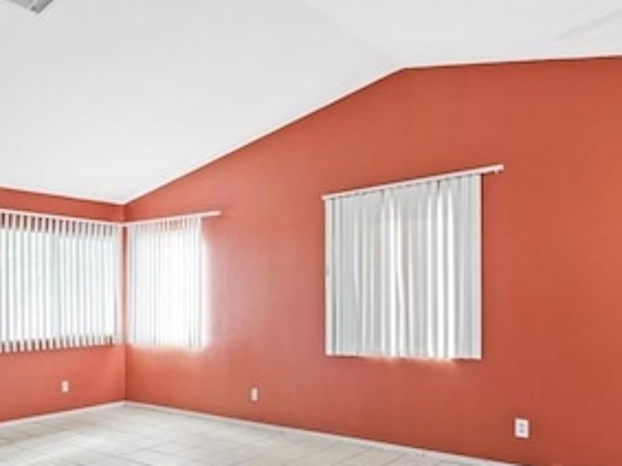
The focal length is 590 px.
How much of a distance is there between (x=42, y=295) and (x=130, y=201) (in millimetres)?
1618

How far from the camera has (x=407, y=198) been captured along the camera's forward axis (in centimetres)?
513

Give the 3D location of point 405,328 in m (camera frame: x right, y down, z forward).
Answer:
(0.77, 0.82, 4.99)

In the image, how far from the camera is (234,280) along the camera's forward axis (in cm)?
622

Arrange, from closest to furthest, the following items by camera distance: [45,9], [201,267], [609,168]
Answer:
[45,9] < [609,168] < [201,267]

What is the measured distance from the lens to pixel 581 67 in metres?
4.54

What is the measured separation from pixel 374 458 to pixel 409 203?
214 centimetres

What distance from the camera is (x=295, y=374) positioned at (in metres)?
5.68

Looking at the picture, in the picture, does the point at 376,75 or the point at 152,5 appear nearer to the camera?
the point at 152,5

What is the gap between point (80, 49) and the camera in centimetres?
408

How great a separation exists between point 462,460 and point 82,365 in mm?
4349

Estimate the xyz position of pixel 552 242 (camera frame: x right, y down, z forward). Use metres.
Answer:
(1.74, 0.10, 4.51)

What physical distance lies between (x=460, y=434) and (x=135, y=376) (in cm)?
406

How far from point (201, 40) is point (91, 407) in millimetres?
4529

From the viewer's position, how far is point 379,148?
5398 millimetres

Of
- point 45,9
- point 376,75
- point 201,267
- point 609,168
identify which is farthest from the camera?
point 201,267

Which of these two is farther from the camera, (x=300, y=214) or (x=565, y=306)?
(x=300, y=214)

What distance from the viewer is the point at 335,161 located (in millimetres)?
5657

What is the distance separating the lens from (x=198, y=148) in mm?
6150

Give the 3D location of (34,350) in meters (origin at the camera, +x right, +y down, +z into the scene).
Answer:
(-3.01, 1.28, 6.09)

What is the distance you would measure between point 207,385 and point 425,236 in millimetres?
2954

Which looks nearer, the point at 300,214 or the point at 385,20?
the point at 385,20

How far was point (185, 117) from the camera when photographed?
5442 mm
